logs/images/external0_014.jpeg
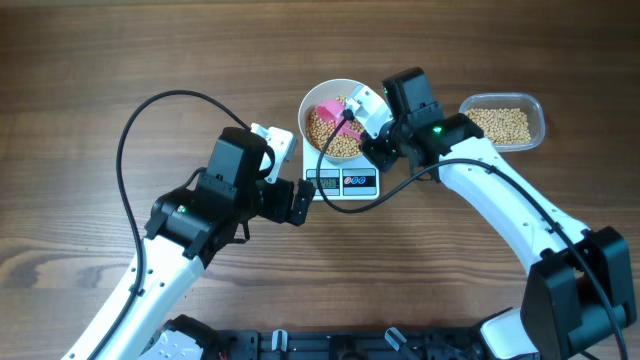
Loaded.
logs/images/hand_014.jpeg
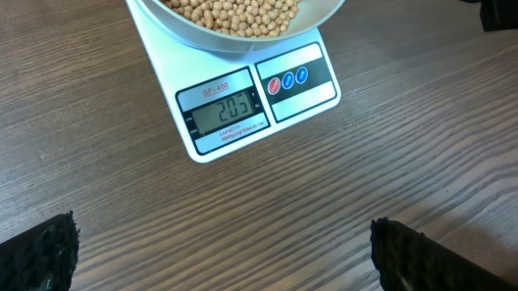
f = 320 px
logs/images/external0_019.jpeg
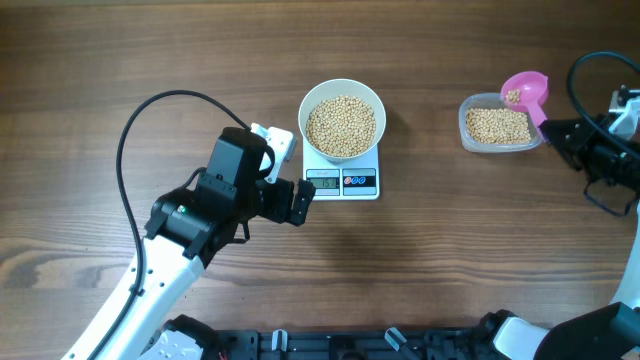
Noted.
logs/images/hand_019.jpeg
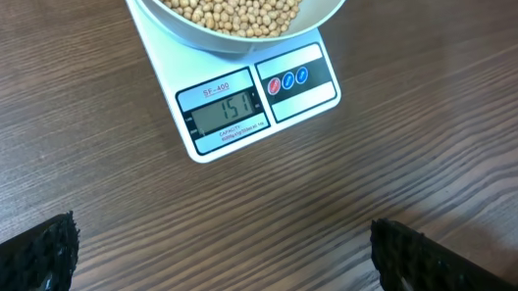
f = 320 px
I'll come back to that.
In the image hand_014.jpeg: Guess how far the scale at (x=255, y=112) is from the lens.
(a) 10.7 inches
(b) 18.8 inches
(a)
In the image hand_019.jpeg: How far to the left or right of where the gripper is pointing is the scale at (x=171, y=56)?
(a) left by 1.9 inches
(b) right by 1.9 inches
(a)
